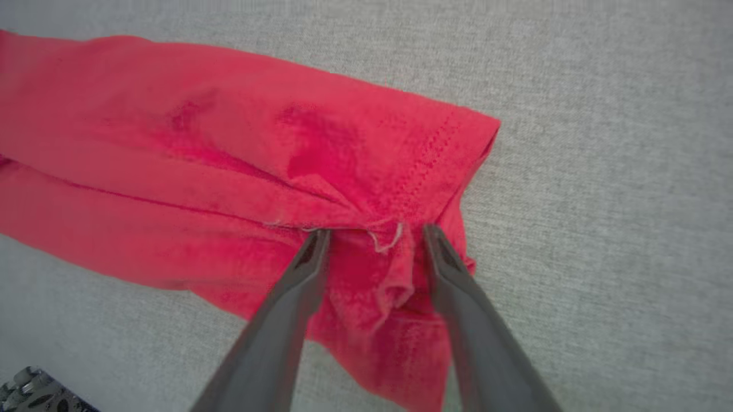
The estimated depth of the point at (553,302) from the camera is 0.10 meters.
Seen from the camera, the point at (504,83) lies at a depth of 0.12 meters.
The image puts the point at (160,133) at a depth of 0.14 meters.
